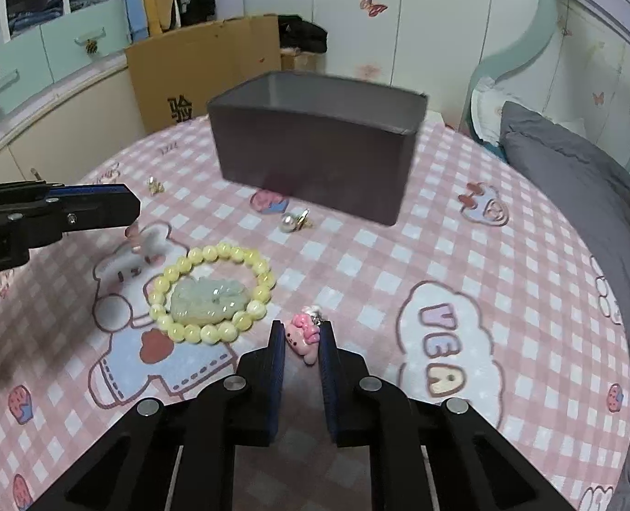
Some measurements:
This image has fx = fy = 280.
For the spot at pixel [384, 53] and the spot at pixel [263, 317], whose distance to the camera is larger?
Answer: the spot at pixel [384, 53]
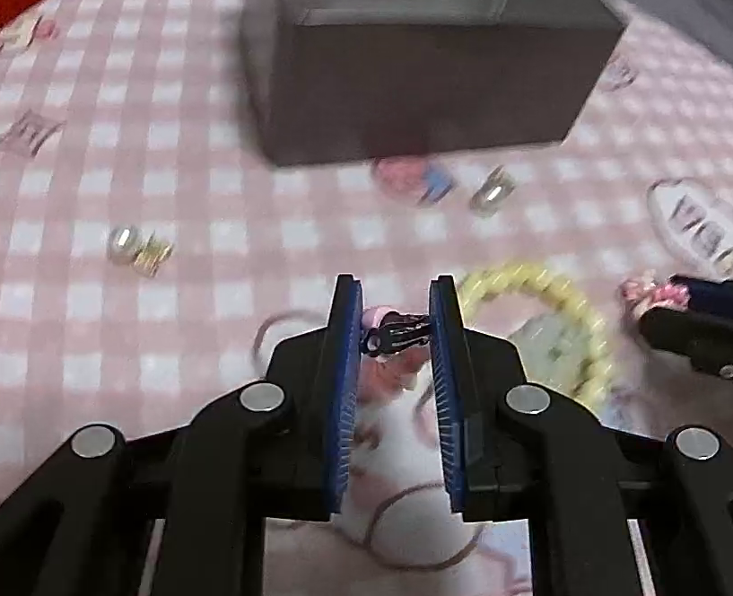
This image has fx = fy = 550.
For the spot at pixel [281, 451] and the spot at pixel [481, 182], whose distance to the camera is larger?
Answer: the spot at pixel [481, 182]
